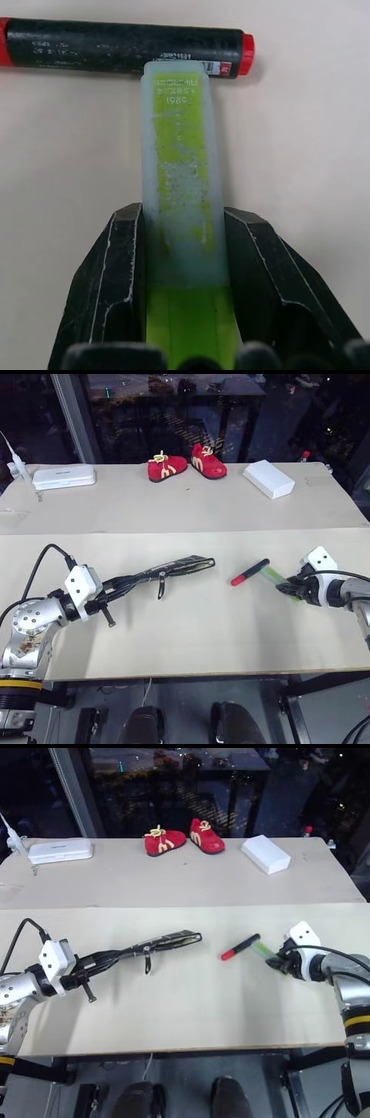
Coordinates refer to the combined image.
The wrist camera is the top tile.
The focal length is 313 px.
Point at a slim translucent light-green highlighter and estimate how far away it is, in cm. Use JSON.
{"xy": [184, 189], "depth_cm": 8.9}
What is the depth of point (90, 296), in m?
0.060
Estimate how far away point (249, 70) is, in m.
0.130
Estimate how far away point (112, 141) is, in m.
0.115
